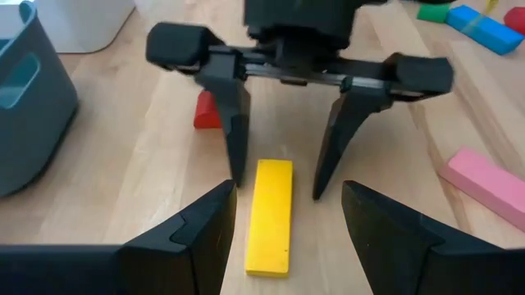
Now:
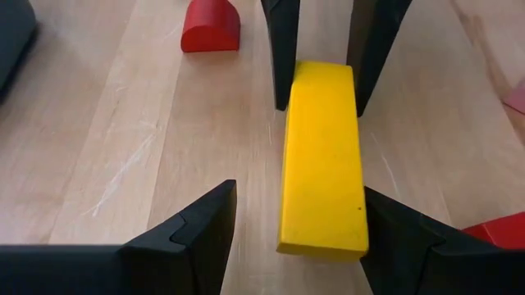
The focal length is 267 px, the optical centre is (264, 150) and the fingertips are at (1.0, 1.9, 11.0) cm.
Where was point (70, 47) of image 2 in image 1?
[103, 119]
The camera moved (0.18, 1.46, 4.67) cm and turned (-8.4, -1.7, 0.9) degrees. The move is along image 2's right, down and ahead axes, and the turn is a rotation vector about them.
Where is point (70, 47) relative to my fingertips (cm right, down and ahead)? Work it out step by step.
In image 1: (103, 119)
Lens distortion: small
With the camera's turn undone = (103, 119) rotated by (8.4, 1.7, -0.9) degrees = (109, 82)
Shift in x = 109 − 70 = 39 px
Pixels from centre = 109 − 264 = -155 px
Depth = (focal length × move right − pixels from centre × move ahead) / shift = (267 × 0.18 − (-155) × 4.67) / 39 = (48.06 − (-723.85)) / 39 = 771.91 / 39 = 19.8 cm
Right of the camera ≈ -14.6 cm
Down from the camera ≈ -7.8 cm
Offset = (right, down, depth) − fingertips = (-14.6, -7.8, 19.8) − (1.0, 1.9, 11.0) = (-15.6, -9.7, 8.8) cm
Between the fingers? no
